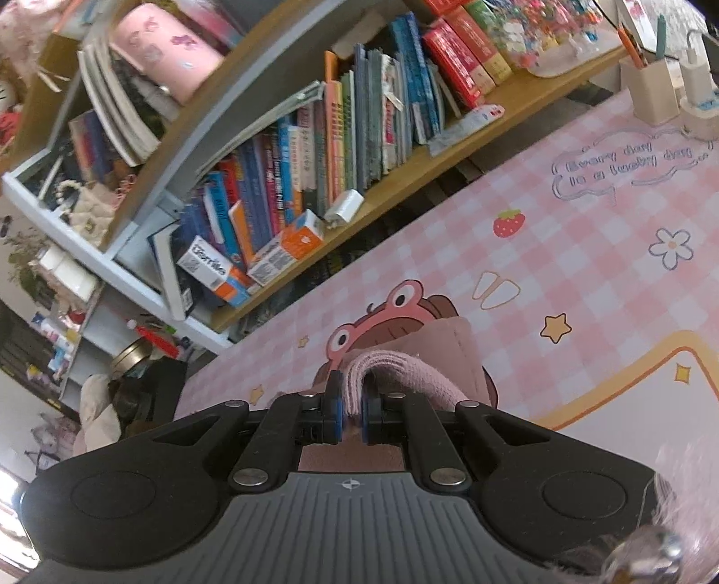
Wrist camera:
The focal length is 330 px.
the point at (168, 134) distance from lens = 363 millimetres
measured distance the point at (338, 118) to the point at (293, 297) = 347 millimetres
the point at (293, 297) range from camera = 650 millimetres
